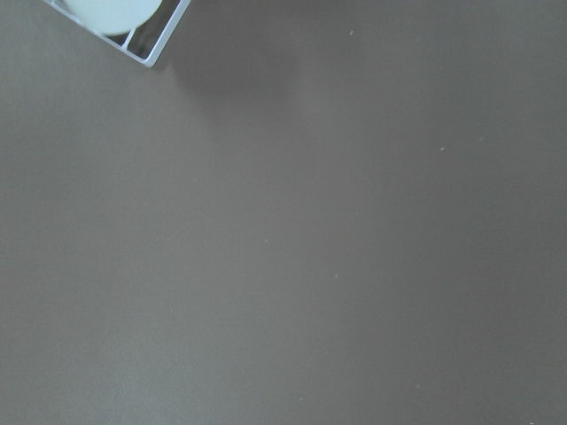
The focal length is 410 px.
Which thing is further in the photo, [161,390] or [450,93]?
[161,390]

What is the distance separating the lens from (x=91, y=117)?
39.0cm

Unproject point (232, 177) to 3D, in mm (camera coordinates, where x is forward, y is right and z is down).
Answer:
(387, -48, -35)

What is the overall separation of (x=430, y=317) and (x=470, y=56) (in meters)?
0.242

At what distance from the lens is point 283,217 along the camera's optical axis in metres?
0.386

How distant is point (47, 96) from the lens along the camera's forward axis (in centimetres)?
39.1

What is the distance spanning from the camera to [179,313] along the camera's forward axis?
1.298 feet

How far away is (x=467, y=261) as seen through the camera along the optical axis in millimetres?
381

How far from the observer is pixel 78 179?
39.4 cm

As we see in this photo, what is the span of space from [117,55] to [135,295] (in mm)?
228

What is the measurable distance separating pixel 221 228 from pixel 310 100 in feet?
0.477

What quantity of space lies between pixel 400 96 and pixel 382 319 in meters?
0.207

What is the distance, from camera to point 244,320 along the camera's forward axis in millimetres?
393

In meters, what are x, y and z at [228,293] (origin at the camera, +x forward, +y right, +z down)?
(0.392, -0.053, 0.075)

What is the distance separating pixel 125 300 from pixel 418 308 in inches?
10.97

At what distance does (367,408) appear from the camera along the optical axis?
392 mm

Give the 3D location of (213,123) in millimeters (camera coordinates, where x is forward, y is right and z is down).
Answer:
(385, -66, -85)

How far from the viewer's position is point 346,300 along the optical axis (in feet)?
1.271

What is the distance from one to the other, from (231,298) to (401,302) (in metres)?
0.160
